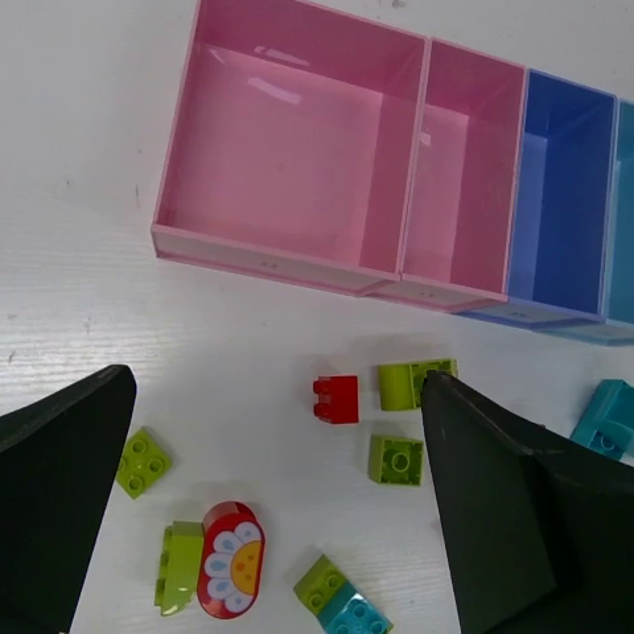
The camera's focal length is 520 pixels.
- How wide is the green brick at (395, 458) where the fingers would close on it?
- 3.6 cm
- What's the depth to the blue bin at (554, 289)?
- 39.6 cm
- How far do you reckon the blue bin at (554, 289) is from the green brick at (395, 458)?
- 17.9 cm
- Quick one: depth of the green brick at (395, 458)?
- 36.5 cm
